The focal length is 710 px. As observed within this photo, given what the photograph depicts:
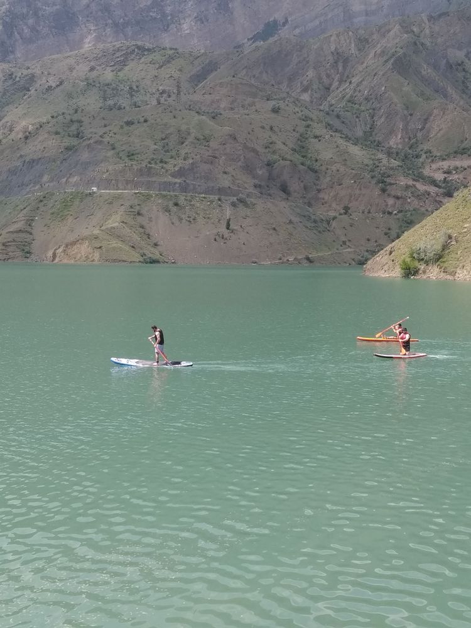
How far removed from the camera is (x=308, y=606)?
610 inches

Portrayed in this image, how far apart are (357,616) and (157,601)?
4.34 meters

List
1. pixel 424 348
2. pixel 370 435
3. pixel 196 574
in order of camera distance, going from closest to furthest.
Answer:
1. pixel 196 574
2. pixel 370 435
3. pixel 424 348

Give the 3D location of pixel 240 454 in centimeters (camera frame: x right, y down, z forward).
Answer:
(19, 514, 2600)

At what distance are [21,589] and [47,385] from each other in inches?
884

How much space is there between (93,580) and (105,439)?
11.6m

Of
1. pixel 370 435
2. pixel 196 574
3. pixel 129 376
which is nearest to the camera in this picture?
pixel 196 574

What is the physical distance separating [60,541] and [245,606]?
225 inches

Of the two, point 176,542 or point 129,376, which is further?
point 129,376

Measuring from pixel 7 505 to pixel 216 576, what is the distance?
769cm

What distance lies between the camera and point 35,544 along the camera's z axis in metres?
18.4

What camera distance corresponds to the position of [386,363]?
4719 centimetres

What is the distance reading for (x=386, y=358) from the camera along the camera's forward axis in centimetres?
4891

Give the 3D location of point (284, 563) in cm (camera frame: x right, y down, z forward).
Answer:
(120, 608, 1741)

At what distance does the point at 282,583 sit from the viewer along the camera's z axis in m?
16.4

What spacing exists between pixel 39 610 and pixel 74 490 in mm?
7047

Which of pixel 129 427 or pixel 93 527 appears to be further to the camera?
pixel 129 427

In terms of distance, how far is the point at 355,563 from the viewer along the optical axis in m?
17.4

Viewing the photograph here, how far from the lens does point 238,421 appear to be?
30.9 meters

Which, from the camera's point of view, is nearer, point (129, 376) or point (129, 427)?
point (129, 427)

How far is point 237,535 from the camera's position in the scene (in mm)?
18969

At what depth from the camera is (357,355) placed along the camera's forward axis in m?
49.8

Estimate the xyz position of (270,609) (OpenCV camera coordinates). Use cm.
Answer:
(77, 638, 1538)
